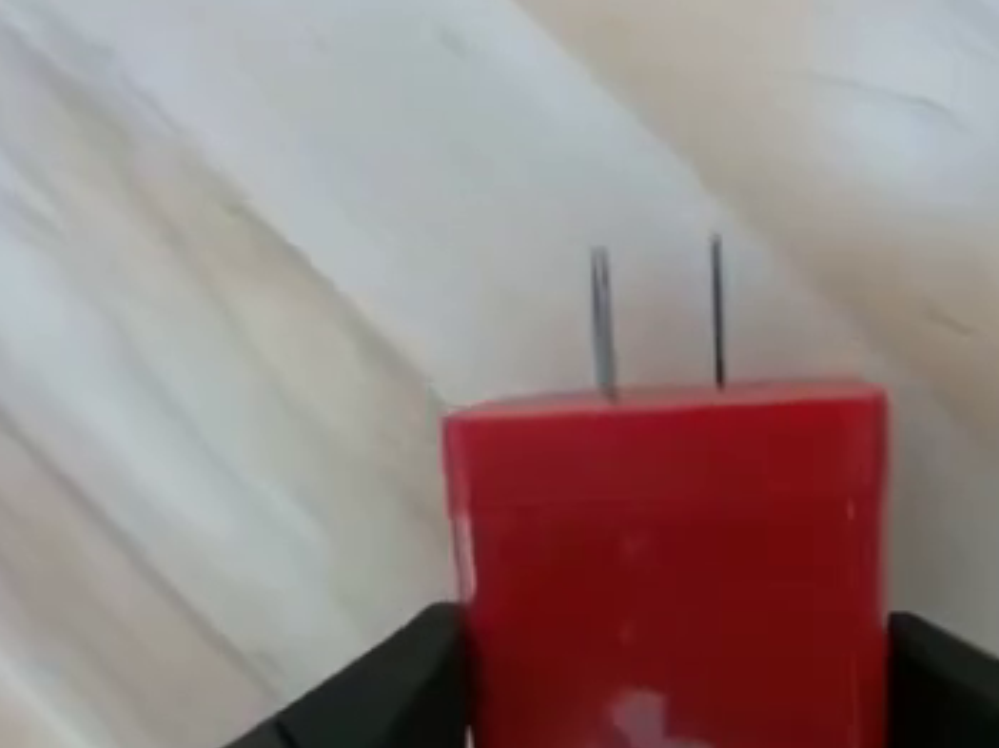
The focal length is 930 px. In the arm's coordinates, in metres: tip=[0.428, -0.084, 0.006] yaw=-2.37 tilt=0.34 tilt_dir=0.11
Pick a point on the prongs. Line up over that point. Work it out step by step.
Prongs: pixel (603, 324)
Where the gripper would land: (674, 645)
Gap right in the picture ≈ -0.013 m
Gap up in the picture ≈ 0.037 m
Picture right, in the arm's axes = (cos(yaw), sin(yaw)) = (cos(-2.37), sin(-2.37)) = (-0.717, -0.697)
Picture up, in the arm's axes = (-sin(yaw), cos(yaw)) = (0.697, -0.717)
Move = gap right × picture right + gap up × picture up = -0.013 × (-0.717, -0.697) + 0.037 × (0.697, -0.717) = (0.035, -0.017) m
New position = tip + move = (0.428, -0.084) + (0.035, -0.017) = (0.463, -0.101) m
Distance to move = √(0.035² + (-0.017)²) = 0.039 m
Lined up before the move (within 0.02 m)? 0.039 ≥ 0.02, so no
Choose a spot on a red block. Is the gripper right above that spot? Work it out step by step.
Red block: pixel (669, 643)
Where the gripper would land: (674, 645)
Gap right in the picture ≈ 0.002 m
Gap up in the picture ≈ 0.005 m
Picture right, in the arm's axes = (cos(yaw), sin(yaw)) = (cos(-2.37), sin(-2.37)) = (-0.717, -0.697)
Picture up, in the arm's axes = (-sin(yaw), cos(yaw)) = (0.697, -0.717)
Move = gap right × picture right + gap up × picture up = 0.002 × (-0.717, -0.697) + 0.005 × (0.697, -0.717) = (0.002, -0.005) m
New position = tip + move = (0.428, -0.084) + (0.002, -0.005) = (0.430, -0.089) m
Distance to move = √(0.002² + (-0.005)²) = 0.005 m
Lined up (within 0.02 m)? 0.005 < 0.02, so yes
